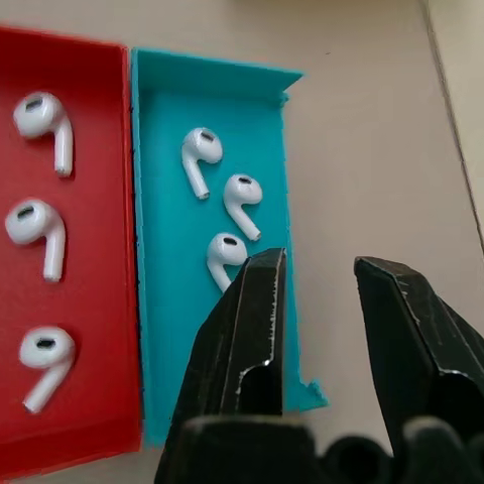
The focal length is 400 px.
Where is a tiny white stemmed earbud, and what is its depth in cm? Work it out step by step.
Position in the image: (202, 145)
Opposite edges: (190, 183), (209, 130)
Size in the image = sqrt((209 - 190)^2 + (183 - 130)^2) = 56 px
True size: about 2.6 cm
Depth = focal length * true size / size in the image = 400 * 2.6 / 56 = 18.6 cm
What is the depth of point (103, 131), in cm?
16.7
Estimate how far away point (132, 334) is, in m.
0.156
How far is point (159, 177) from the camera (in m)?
0.174
